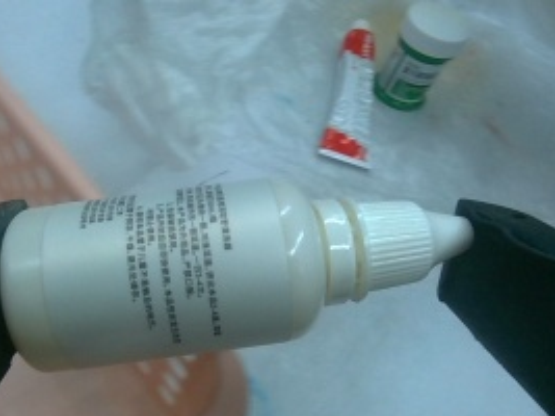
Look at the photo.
- What's the white dropper bottle's width?
- About 2.7 centimeters
- Before I go further, how long is the white dropper bottle?
- About 7.8 centimeters
- So how far away from us is the white dropper bottle in this picture?
- About 6.8 centimeters
